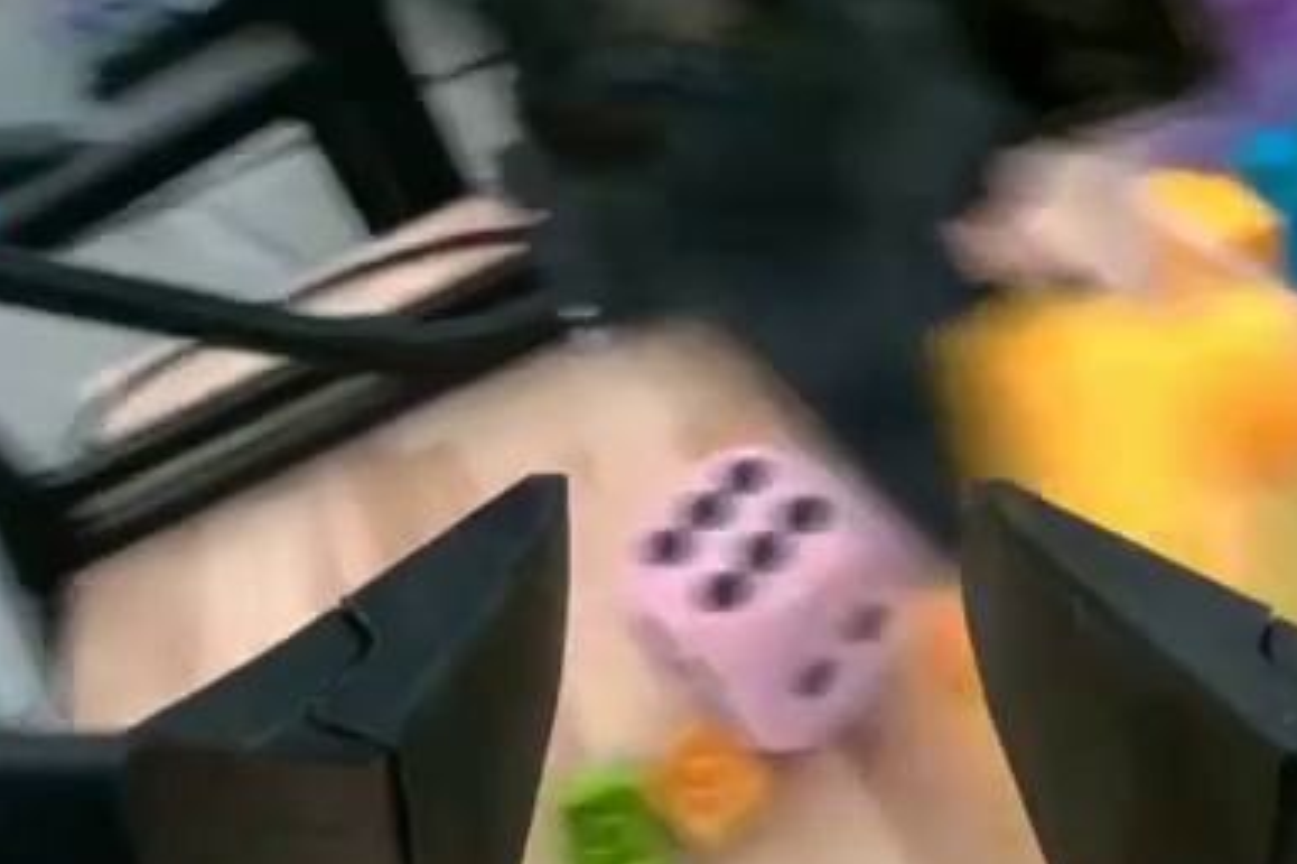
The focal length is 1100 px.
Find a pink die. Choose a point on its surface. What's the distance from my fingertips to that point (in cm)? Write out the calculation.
Where the fingertips would meet: at (775, 522), depth ≈ 10.9 cm
Pink die: at (761, 590), depth ≈ 35.7 cm
Forward = object depth - fingertip depth = 35.7 - 10.9 = 24.8 cm
Right of the fingertips ≈ 1.9 cm
Down from the fingertips ≈ 6.4 cm
Straight-line distance = √(forward² + right² + down²) = √(24.8² + 1.9² + 6.4²) = 25.7 cm
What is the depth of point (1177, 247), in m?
0.438
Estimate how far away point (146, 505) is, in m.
0.583
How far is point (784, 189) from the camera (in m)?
0.178
